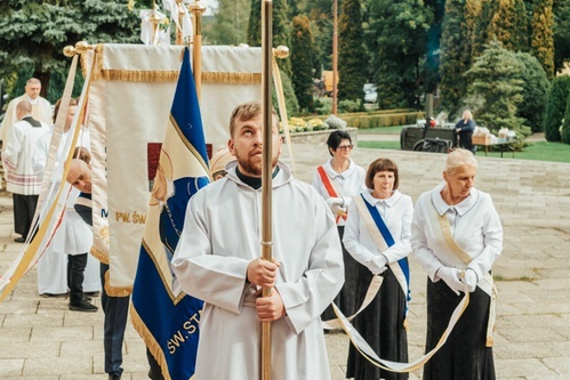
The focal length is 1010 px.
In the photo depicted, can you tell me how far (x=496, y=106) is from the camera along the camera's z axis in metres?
31.3

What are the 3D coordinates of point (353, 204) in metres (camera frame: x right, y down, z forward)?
(0.51, 0.11, 7.46)

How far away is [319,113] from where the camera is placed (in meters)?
46.4

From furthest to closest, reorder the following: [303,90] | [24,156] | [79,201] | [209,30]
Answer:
[209,30] > [303,90] > [24,156] > [79,201]

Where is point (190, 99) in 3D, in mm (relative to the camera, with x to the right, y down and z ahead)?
(-508, -484, 5386)

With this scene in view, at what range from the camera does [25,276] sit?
11.0 m

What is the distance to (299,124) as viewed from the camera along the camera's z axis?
96.0 feet

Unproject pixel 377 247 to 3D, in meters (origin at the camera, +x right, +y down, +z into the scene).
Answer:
(0.67, 0.42, 7.35)

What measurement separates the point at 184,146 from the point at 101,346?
141 inches

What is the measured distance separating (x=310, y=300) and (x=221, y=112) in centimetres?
248

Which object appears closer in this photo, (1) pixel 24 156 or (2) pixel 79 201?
(2) pixel 79 201

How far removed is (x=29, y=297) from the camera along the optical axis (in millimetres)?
10162

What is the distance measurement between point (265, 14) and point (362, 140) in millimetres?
30555

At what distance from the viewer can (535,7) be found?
42.5m

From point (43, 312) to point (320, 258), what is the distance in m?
5.81

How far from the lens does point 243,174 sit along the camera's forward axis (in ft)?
14.4

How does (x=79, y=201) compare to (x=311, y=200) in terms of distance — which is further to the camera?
(x=79, y=201)

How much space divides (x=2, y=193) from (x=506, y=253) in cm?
916

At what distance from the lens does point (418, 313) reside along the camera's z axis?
9.96m

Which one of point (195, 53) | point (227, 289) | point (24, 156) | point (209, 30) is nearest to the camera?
point (227, 289)

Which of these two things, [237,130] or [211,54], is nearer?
[237,130]

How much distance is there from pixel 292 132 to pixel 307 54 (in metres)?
19.3

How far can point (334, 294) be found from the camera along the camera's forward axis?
170 inches
